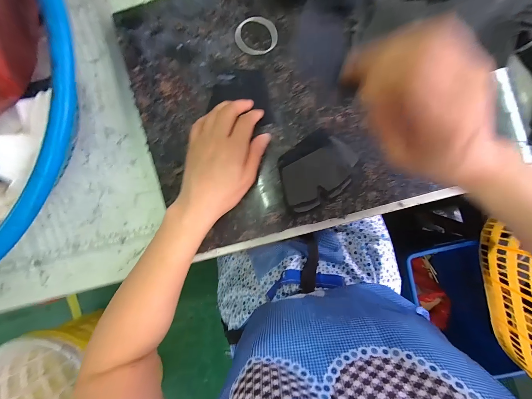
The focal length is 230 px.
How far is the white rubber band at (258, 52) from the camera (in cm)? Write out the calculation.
Opposite edges: (234, 35), (277, 35)
True size ≈ 5.9 cm
Apparent size = 277 - 234 = 43 px
Distance = focal length × true size / apparent size = 230 × 5.9 / 43 = 31.6 cm
